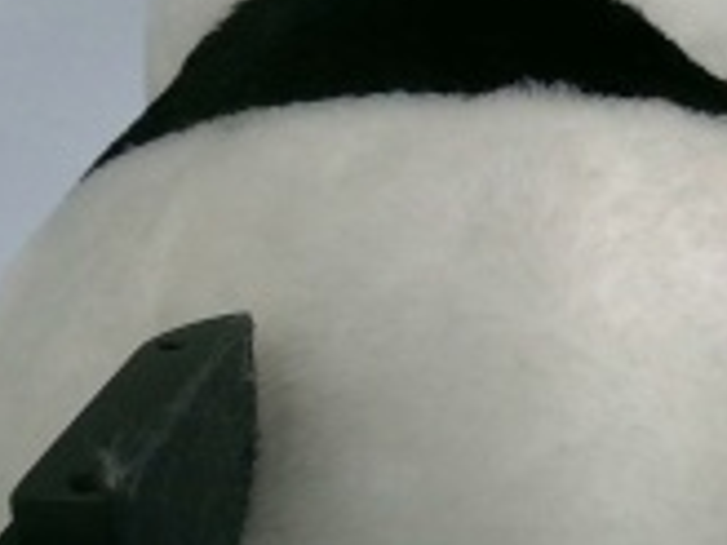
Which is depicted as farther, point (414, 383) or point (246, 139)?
point (246, 139)

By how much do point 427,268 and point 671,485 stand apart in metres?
0.040

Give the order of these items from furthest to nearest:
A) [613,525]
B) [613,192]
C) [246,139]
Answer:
1. [246,139]
2. [613,192]
3. [613,525]

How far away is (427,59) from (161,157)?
46 mm

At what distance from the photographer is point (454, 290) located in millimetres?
115

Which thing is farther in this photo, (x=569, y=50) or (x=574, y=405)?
(x=569, y=50)

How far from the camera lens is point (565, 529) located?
9.4cm

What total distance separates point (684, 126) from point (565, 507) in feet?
0.202

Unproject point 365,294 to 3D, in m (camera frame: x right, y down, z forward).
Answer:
(0.001, 0.003, 0.119)

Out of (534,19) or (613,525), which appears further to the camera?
(534,19)

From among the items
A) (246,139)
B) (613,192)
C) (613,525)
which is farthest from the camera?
(246,139)

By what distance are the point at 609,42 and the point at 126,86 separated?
0.550 ft

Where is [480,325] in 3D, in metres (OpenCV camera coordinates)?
(0.014, 0.006, 0.111)

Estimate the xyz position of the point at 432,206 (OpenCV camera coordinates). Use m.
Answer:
(0.009, -0.009, 0.125)

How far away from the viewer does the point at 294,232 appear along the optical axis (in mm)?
130

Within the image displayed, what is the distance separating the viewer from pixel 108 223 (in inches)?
6.07

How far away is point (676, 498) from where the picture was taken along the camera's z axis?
0.095 metres

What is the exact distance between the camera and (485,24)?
142 millimetres

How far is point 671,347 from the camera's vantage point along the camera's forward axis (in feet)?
0.350

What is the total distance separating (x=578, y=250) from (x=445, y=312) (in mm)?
18

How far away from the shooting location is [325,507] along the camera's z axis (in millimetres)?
103

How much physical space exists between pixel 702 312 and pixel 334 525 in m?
0.049

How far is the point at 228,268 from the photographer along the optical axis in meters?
0.132
